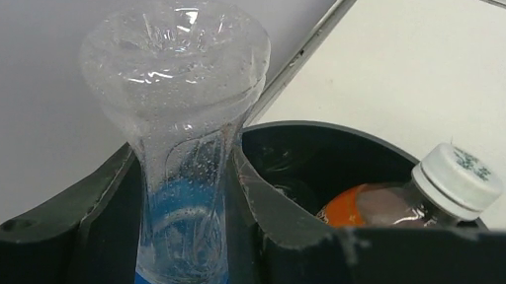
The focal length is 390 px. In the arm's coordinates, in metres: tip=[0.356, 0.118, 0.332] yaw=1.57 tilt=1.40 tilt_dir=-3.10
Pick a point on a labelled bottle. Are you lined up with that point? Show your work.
Labelled bottle: at (452, 186)
Where the gripper would land if it went straight down: (278, 264)
Offset right in the picture ≈ 0.102 m
Offset up in the picture ≈ -0.008 m, ignoring height (the point only appears above the landing spot because of the viewpoint)
Picture right, in the arm's axes = (cos(yaw), sin(yaw)) = (cos(1.57), sin(1.57)) = (0.001, 1.000)
Picture up, in the arm's axes = (-sin(yaw), cos(yaw)) = (-1.000, 0.001)
Move = offset right · picture right + offset up · picture up = 0.102 · (0.001, 1.000) + (-0.008) · (-1.000, 0.001) = (0.008, 0.102) m
New position = tip + move = (0.356, 0.118) + (0.008, 0.102) = (0.364, 0.220) m
Distance to move = √(0.008² + 0.102²) = 0.102 m
Lined up (within 0.02 m)? 0.102 ≥ 0.02, so no
